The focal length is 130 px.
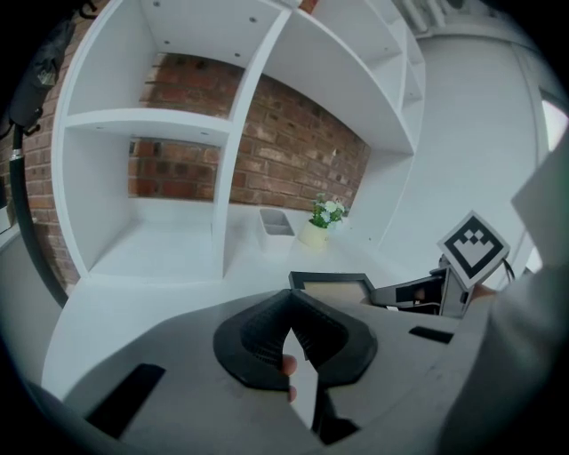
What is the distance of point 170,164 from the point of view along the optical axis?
317mm

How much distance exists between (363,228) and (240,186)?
643 millimetres

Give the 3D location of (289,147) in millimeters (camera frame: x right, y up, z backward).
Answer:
(11, 309, -479)

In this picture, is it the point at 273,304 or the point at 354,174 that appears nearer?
the point at 273,304

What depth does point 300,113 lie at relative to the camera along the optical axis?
42.9 cm

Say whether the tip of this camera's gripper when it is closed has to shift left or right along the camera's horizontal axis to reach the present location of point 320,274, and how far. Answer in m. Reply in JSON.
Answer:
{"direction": "right", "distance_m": 0.043}

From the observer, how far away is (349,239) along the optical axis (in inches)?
24.47

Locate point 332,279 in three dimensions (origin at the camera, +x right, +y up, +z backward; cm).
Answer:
(7.0, -8.1, -19.2)

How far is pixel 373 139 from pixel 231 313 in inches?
30.12

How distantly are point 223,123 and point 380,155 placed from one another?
2.513 ft

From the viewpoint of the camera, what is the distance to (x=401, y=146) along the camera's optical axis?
1.404ft

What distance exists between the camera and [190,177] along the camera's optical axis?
1.199 ft

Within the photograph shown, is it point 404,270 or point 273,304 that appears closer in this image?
point 273,304

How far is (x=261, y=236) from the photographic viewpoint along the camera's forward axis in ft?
1.16

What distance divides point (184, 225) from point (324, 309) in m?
0.40

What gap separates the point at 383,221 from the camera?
0.58 metres

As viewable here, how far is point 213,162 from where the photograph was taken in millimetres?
381

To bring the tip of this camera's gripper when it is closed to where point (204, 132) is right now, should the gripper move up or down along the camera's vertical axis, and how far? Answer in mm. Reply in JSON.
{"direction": "up", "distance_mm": 185}

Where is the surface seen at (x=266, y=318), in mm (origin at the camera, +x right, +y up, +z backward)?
(-13, -57, -74)

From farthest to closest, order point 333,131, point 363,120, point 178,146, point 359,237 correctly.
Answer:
point 359,237
point 333,131
point 363,120
point 178,146

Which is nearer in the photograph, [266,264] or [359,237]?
[266,264]

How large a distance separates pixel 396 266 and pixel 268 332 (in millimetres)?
666

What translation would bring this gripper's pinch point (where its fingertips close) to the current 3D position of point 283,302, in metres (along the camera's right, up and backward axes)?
(-0.011, -0.003, 0.018)

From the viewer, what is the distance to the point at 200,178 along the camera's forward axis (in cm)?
38.3

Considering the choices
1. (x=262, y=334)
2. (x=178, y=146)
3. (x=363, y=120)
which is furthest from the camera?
(x=363, y=120)

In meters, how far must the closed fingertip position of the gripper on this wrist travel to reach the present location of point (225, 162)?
0.17

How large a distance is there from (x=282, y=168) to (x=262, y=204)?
0.545ft
